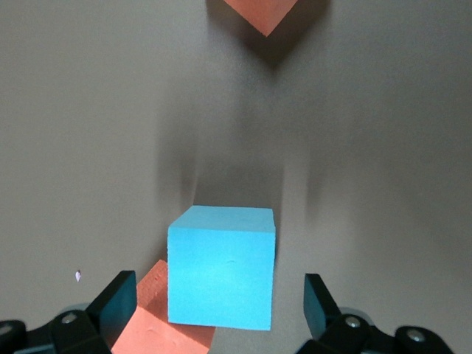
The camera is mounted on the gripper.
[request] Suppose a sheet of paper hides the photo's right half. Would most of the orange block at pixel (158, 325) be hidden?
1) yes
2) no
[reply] 2) no
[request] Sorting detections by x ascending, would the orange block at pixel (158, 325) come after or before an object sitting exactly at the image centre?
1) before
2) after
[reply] 1) before
